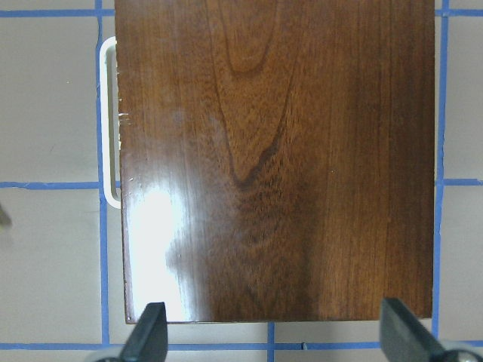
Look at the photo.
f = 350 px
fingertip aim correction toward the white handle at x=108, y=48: left 15.2 centimeters, then up 17.1 centimeters
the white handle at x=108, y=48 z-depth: 35.8 centimeters
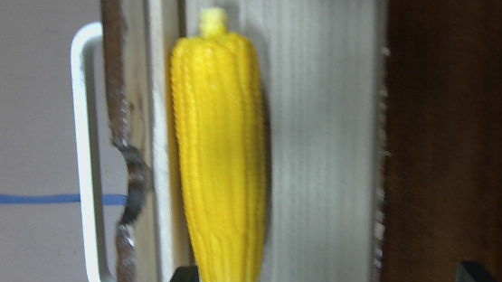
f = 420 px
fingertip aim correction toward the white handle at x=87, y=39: left 12.7 centimeters, then up 9.5 centimeters
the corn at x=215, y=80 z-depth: 23.1 centimeters
